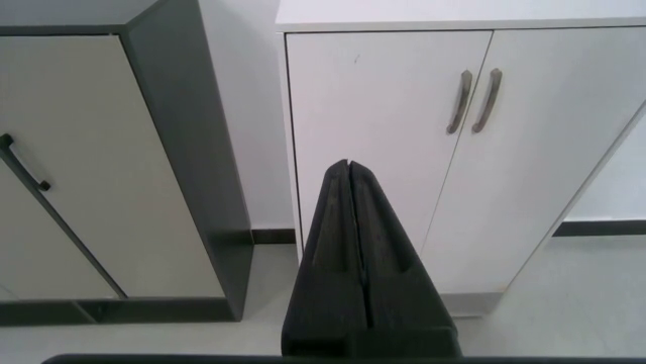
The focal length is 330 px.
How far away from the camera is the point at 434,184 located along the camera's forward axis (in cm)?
60.1

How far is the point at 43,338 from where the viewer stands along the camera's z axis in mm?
952

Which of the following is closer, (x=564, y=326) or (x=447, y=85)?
(x=447, y=85)

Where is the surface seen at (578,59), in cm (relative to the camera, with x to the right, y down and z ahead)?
(34.8, -17.0, 44.4)

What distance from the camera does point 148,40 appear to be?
1.529 feet

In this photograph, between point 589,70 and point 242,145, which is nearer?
point 589,70

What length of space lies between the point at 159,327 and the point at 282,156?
2.008ft

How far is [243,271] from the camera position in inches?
39.88

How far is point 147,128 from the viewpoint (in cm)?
50.3

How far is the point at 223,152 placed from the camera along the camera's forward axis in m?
0.825

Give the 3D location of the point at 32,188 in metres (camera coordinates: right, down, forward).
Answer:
(-0.510, 0.005, 0.593)

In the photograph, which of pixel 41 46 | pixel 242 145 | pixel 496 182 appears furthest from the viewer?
pixel 242 145

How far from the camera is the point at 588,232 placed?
116.4 centimetres

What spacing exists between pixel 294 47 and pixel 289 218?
0.728 meters

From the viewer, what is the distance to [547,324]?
3.168 ft

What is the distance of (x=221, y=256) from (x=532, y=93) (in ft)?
2.283

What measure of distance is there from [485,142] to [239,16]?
53.2 cm

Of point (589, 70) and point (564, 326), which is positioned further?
point (564, 326)

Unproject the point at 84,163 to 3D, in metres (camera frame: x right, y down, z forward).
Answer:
(-0.390, -0.037, 0.552)

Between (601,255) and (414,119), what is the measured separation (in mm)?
1053

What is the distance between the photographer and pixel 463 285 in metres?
0.856

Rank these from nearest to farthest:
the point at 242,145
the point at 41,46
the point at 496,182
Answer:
the point at 41,46 < the point at 496,182 < the point at 242,145

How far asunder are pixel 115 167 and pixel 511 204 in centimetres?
71.9
